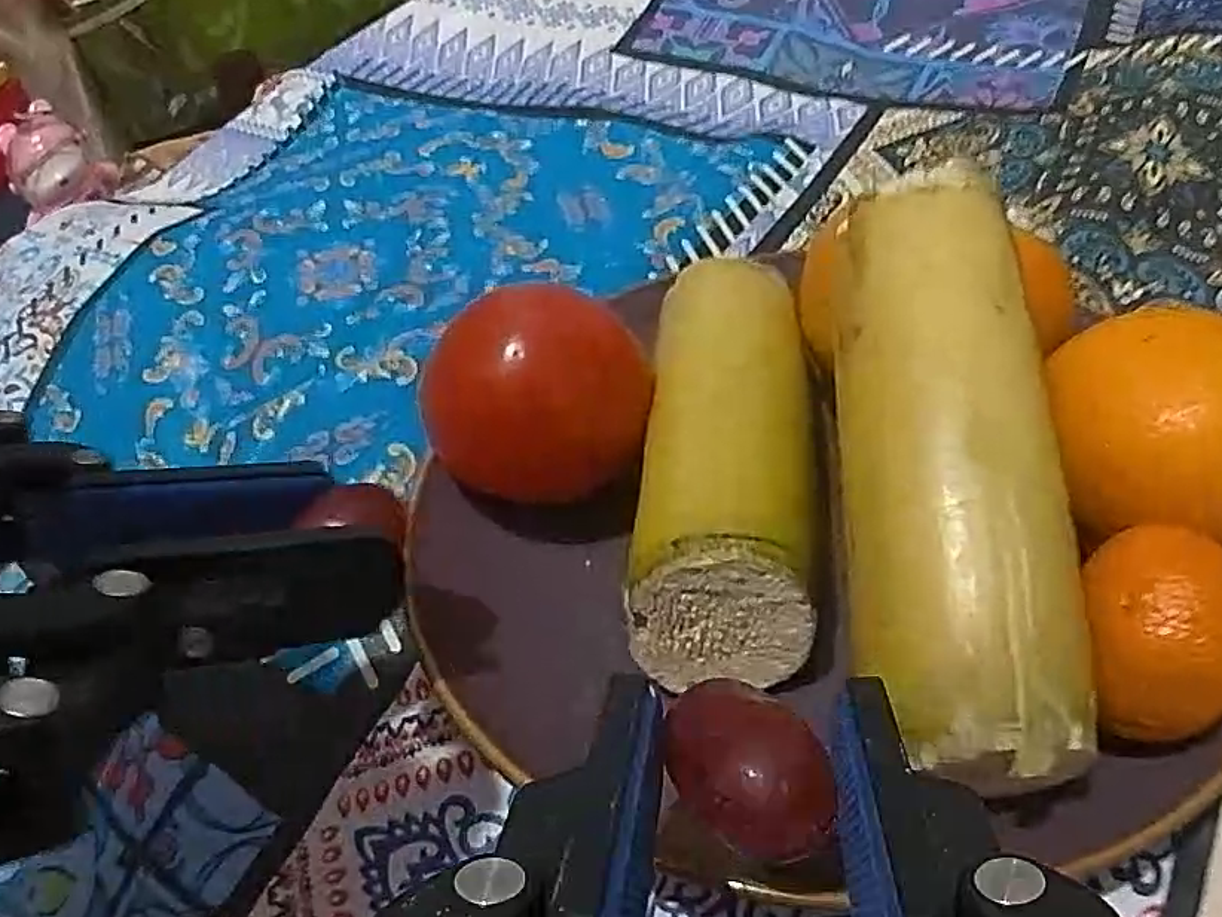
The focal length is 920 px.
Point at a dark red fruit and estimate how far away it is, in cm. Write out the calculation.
Position in the image: (742, 760)
Opposite edges: (706, 826), (798, 714)
Span in the image = √((798 − 706)² + (826 − 714)²) = 145 px
Actual span ≈ 1.9 cm
Distance = focal length × actual span ÷ span in the image = 920 × 1.9 ÷ 145 = 12.1 cm
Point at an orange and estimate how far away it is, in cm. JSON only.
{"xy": [1172, 613], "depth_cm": 13.5}
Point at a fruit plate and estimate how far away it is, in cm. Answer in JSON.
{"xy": [510, 592], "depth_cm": 18.6}
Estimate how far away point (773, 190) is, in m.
0.316
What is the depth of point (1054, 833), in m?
0.132
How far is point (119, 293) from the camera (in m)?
0.290
